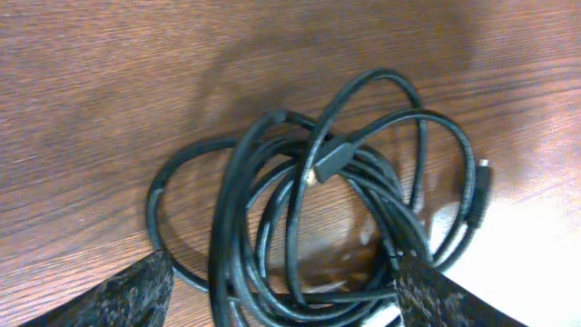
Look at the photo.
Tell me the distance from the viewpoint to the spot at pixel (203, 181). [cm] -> 15.5 cm.
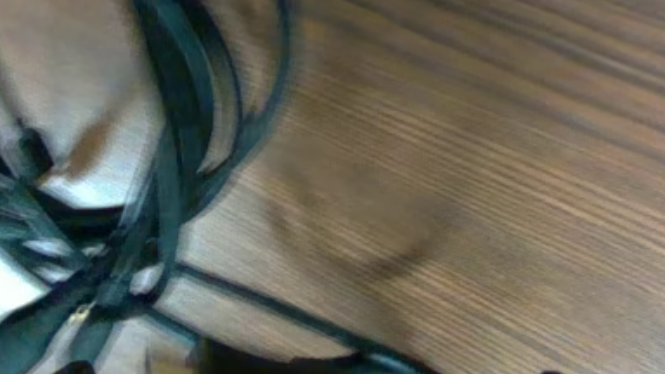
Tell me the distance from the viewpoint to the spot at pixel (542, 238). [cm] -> 18.5 cm.
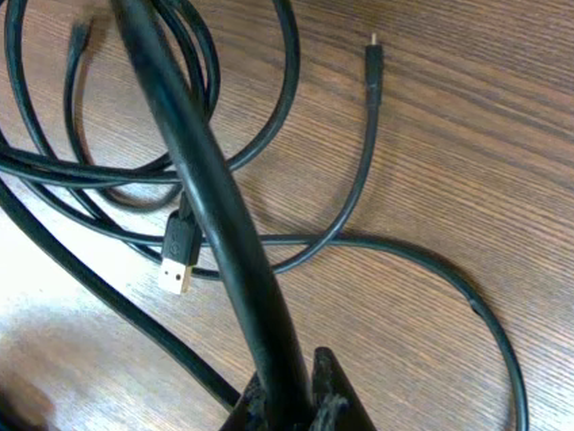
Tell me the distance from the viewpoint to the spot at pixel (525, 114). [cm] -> 19.4 cm.
